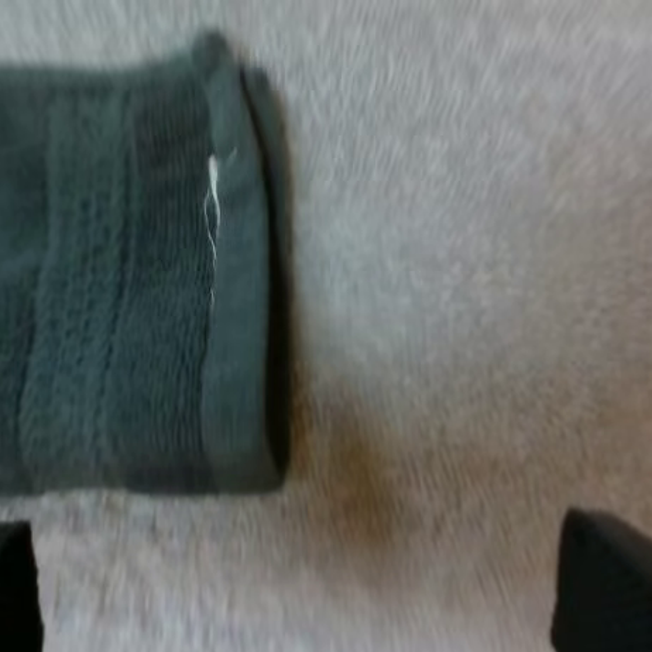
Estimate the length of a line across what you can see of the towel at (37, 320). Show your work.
Actual span ≈ 13.8 cm
Opposite edges: (35, 68), (39, 491)
Span in the image = √((39 - 35)² + (491 - 68)²) = 423 px
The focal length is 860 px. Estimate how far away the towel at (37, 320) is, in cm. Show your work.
Distance = focal length × actual span / span in the image = 860 × 13.8 / 423 = 28.1 cm
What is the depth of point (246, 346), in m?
0.257
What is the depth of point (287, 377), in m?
0.261
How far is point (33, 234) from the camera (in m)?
0.277
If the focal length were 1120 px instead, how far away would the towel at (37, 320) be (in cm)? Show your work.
Distance = focal length × actual span / span in the image = 1120 × 13.8 / 423 = 36.5 cm
